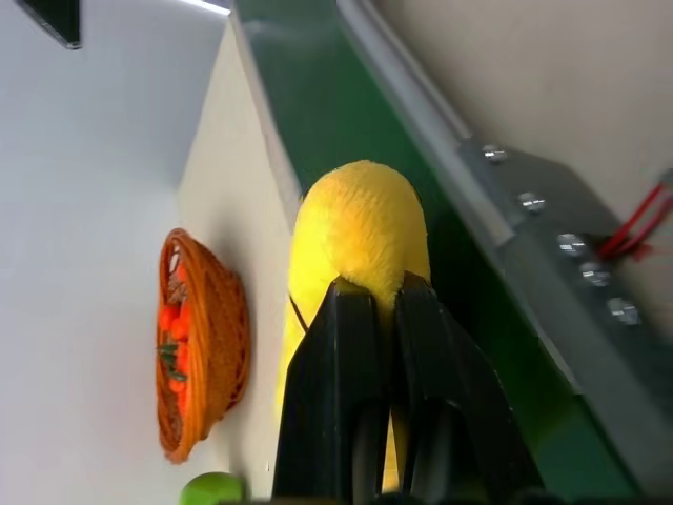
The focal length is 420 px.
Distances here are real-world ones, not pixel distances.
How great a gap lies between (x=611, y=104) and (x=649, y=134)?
0.019 metres

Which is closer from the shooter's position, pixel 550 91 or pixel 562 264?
pixel 562 264

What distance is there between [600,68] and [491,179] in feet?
0.232

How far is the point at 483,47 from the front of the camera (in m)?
0.202

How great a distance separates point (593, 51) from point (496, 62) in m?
0.045

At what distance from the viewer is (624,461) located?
10.1 centimetres

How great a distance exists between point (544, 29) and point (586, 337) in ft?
0.457

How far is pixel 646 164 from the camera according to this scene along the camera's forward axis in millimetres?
143

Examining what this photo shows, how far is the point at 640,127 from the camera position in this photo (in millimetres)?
146

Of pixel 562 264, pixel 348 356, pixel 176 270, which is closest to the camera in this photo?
pixel 348 356

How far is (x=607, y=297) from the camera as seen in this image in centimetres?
12.0

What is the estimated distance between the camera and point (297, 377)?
0.218ft

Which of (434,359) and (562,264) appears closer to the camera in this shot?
(434,359)

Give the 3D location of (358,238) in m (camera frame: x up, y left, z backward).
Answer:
(0.004, -0.005, -0.088)

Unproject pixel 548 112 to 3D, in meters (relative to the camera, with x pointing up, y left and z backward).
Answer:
(0.062, -0.091, -0.175)

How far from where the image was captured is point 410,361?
6.6cm

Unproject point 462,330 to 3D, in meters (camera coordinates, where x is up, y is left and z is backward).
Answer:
(-0.013, -0.022, -0.073)

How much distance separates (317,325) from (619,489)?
0.297 ft

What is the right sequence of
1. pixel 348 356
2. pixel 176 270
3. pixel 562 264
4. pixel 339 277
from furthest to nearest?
1. pixel 176 270
2. pixel 562 264
3. pixel 339 277
4. pixel 348 356

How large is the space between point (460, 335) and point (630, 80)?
5.52 inches

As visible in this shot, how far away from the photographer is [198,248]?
1.461 feet

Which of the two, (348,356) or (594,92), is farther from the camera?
(594,92)

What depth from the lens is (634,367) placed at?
0.106 m
